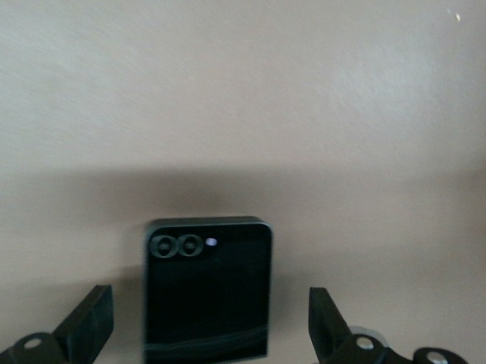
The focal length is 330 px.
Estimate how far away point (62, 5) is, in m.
0.16
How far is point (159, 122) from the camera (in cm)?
17.9
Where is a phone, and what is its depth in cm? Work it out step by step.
Position in the image: (207, 264)
Edges: (145, 293), (268, 293)
Size in pixels = 268 - 145 = 123 px
Actual size ≈ 5.9 cm
Distance = focal length · actual size / size in pixels = 330 · 5.9 / 123 = 15.8 cm
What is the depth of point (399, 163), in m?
0.23
